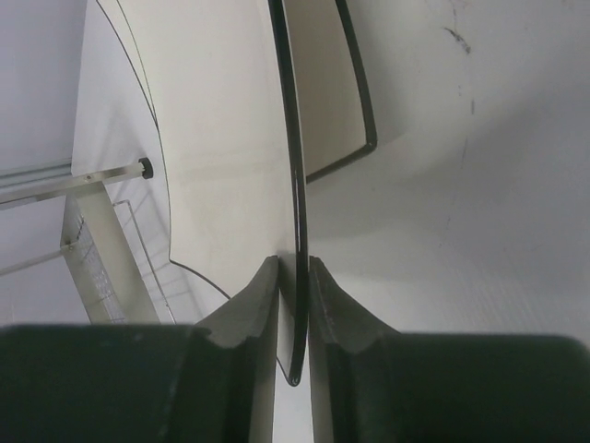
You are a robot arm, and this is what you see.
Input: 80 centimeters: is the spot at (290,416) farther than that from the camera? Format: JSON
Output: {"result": false}
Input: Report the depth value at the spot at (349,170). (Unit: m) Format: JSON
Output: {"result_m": 0.180}
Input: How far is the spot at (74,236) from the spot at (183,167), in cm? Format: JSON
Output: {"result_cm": 46.7}
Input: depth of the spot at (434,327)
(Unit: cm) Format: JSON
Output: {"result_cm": 16.8}
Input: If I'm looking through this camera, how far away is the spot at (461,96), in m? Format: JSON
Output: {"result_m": 0.129}
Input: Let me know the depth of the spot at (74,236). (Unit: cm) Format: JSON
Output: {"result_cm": 61.3}
